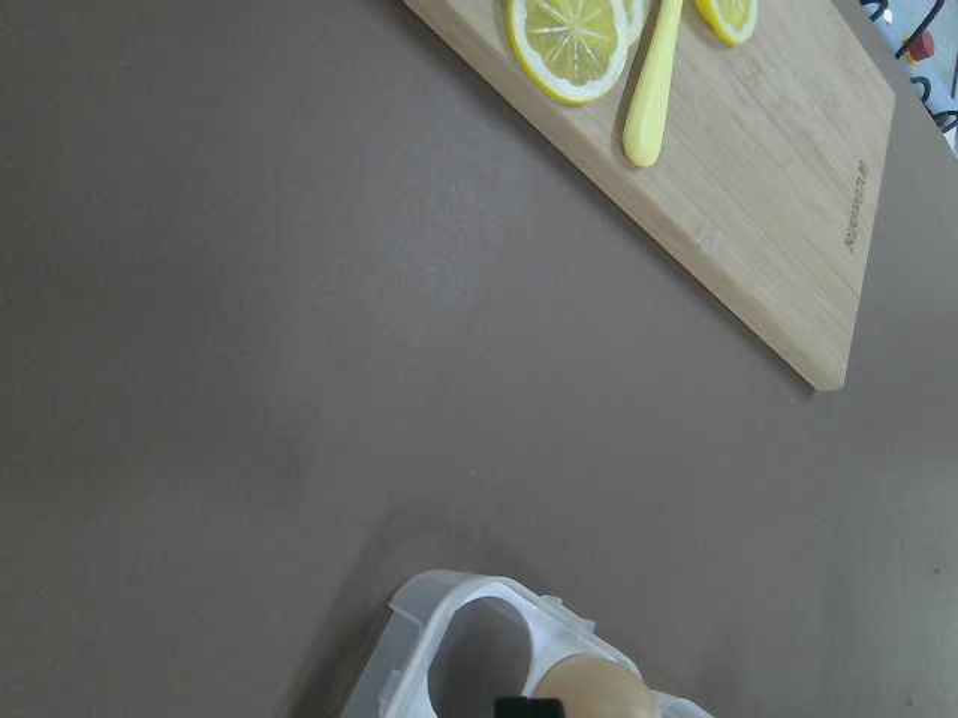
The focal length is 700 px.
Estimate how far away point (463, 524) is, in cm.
26.3
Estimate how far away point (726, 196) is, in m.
0.36
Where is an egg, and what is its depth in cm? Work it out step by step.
Location: (593, 687)
Endpoints: (538, 686), (645, 686)
Apparent size = 645 - 538 = 107 px
Physical size ≈ 3.6 cm
Depth = focal length · physical size / apparent size = 700 · 3.6 / 107 = 23.6 cm
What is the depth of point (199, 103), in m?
0.22
